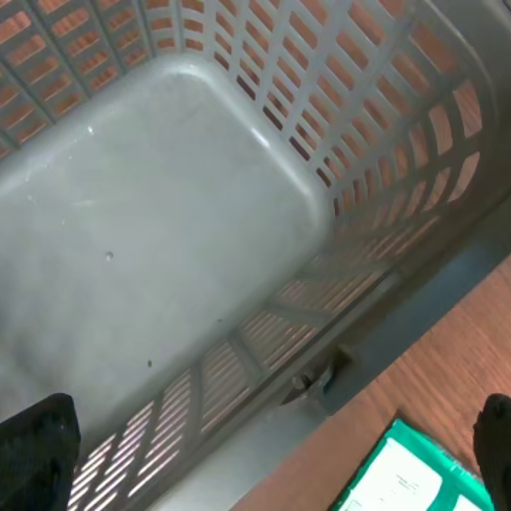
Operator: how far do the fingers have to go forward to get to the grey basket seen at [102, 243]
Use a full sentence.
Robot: Moving straight along its axis, the tool tip reaches the level of the grey basket seen at [102, 243] after 29.1 centimeters.
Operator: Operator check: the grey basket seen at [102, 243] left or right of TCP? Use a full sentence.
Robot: With the gripper as reference, the grey basket seen at [102, 243] sits to the left.
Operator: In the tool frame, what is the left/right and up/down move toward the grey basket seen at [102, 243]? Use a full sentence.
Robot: In gripper coordinates, pointing the fingers straight at the grey basket seen at [102, 243] calls for a shift of 14.9 centimeters to the left and 9.3 centimeters down.
